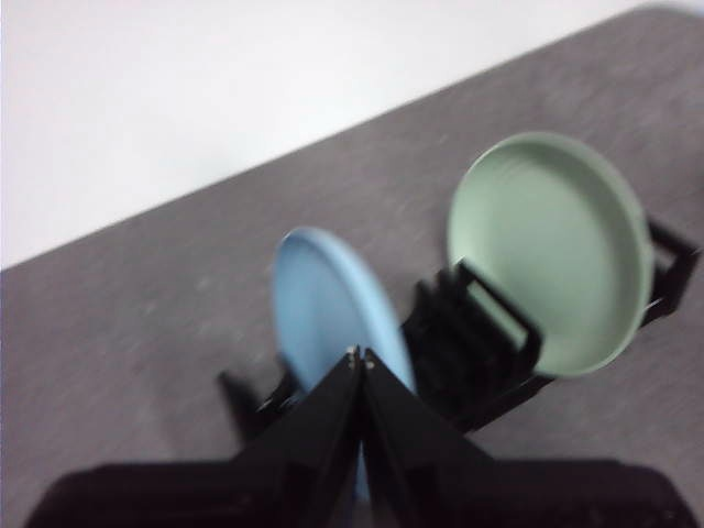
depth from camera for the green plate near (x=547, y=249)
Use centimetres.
roughly 43.9 cm

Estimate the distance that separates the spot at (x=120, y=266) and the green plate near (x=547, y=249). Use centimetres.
roughly 52.7 cm

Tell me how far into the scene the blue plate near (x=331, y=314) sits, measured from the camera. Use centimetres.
roughly 40.5 cm

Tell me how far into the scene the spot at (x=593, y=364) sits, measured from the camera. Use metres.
roughly 0.381 m

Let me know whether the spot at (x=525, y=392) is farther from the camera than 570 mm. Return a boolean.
false

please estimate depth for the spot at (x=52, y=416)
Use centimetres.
roughly 50.8 cm

